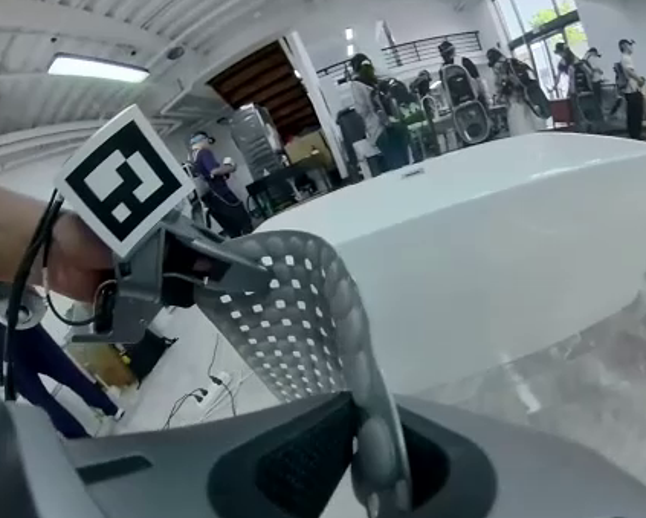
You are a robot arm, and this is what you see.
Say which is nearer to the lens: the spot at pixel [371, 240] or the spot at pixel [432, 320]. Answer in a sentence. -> Between the spot at pixel [371, 240] and the spot at pixel [432, 320], the one that comes first in depth is the spot at pixel [371, 240].
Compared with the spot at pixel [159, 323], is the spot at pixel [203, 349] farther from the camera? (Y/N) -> N.
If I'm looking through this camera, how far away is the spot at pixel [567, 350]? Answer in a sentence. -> The camera is separated from the spot at pixel [567, 350] by 46.3 centimeters.
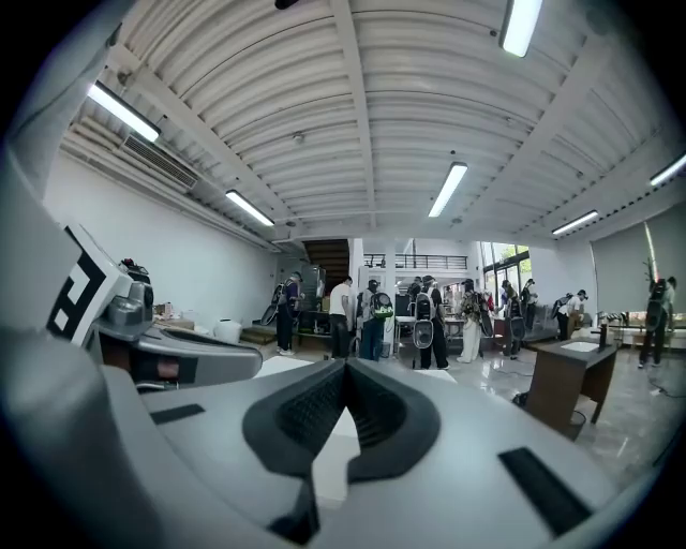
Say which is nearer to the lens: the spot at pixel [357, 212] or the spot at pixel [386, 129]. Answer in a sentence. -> Between the spot at pixel [357, 212] and the spot at pixel [386, 129], the one that comes first in depth is the spot at pixel [386, 129].
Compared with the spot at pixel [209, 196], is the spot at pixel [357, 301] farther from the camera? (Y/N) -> Y.
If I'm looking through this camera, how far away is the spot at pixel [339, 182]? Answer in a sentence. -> The camera is separated from the spot at pixel [339, 182] by 227.9 centimeters.
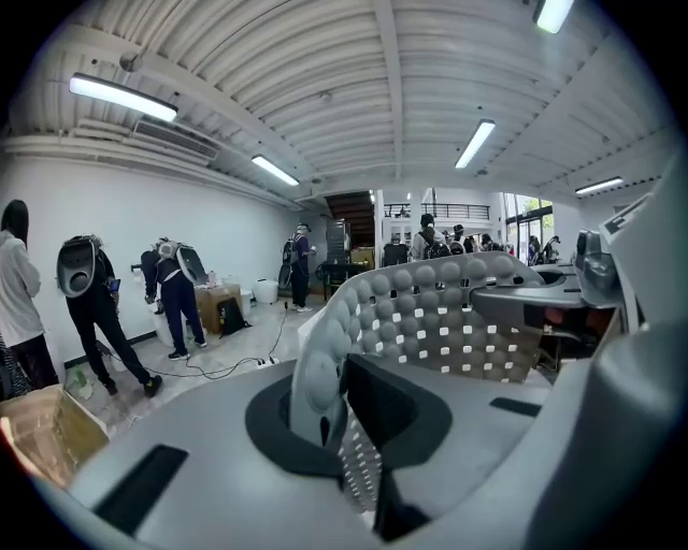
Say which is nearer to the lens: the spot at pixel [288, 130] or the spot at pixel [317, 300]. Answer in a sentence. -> Between the spot at pixel [288, 130] and the spot at pixel [317, 300], the one that comes first in depth is the spot at pixel [288, 130].
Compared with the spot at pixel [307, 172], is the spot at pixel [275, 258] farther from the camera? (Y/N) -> Y.
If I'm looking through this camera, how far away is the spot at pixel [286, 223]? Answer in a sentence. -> The camera is separated from the spot at pixel [286, 223] by 439.4 centimeters.
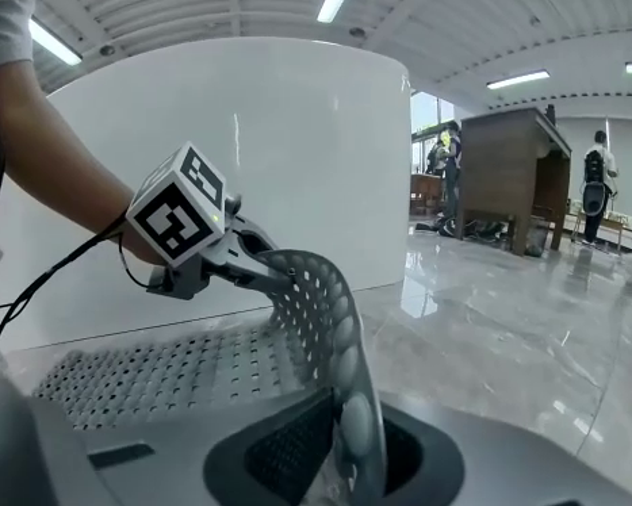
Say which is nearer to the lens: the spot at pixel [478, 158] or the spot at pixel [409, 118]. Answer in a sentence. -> Between the spot at pixel [478, 158] and the spot at pixel [409, 118], the one that comes first in depth is the spot at pixel [409, 118].
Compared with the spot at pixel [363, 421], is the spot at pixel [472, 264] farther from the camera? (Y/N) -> Y.
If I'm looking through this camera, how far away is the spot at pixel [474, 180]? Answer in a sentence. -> The camera is separated from the spot at pixel [474, 180] by 98.1 centimeters.
